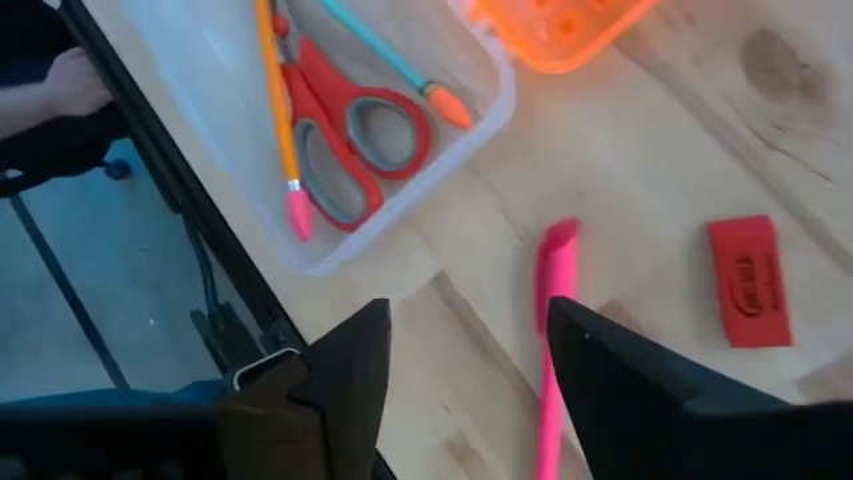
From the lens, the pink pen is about 20cm away.
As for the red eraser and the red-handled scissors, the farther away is the red-handled scissors.
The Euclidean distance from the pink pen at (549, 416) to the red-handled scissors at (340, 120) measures 18cm.
